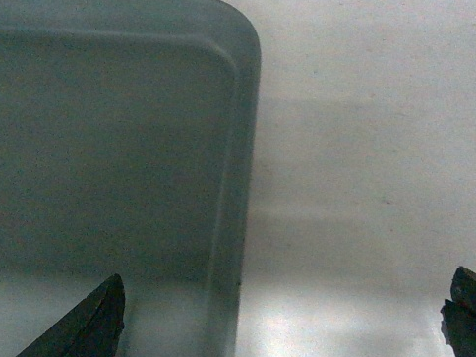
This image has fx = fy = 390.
the tray at (x=89, y=121) left or right of hand: left
wrist-cam vertical offset from the gripper's centerline to the tray at (x=89, y=121): up: 0.9 inches
the tray at (x=89, y=121) camera depth: 5.7 inches
